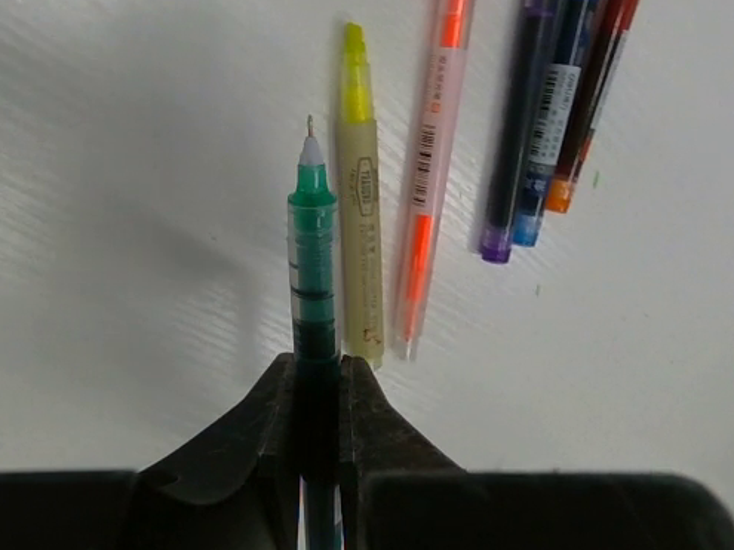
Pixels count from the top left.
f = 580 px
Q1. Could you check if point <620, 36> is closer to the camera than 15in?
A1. yes

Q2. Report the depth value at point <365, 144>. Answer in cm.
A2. 16.5cm, roughly.

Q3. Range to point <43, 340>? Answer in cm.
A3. I'd estimate 16.2cm.

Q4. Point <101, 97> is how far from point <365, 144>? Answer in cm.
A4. That's roughly 7.0cm.

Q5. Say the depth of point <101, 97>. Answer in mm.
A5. Point <101, 97> sits about 146mm away.

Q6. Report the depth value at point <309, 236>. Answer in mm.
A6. 108mm.

